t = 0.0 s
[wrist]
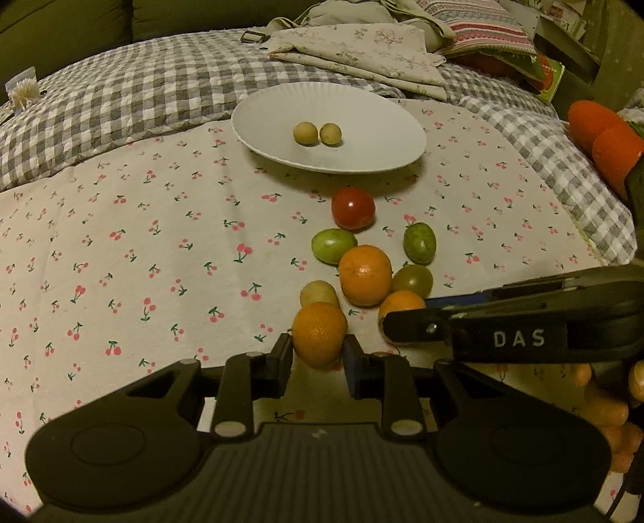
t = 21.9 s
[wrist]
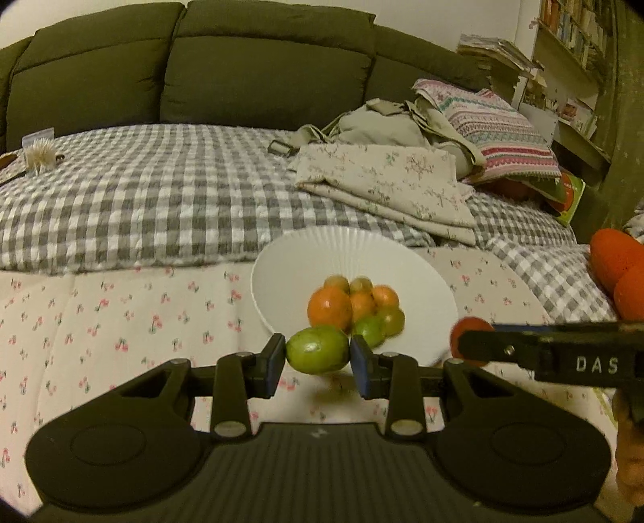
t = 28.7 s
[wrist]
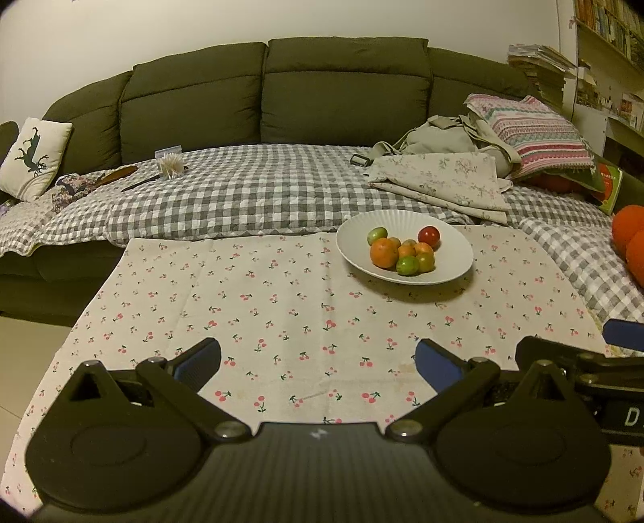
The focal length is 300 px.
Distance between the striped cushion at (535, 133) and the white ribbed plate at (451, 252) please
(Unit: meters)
My estimate is 0.508m.
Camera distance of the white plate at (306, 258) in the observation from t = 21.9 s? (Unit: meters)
The depth is 0.337m.
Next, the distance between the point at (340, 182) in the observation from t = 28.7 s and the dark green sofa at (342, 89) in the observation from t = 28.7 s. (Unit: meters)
I'd say 0.504m.
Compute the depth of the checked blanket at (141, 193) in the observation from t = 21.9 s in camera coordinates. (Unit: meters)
Looks like 0.318m.
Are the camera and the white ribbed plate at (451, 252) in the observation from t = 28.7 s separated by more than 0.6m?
nope
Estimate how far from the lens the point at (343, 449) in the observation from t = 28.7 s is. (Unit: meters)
Close to 0.054m.
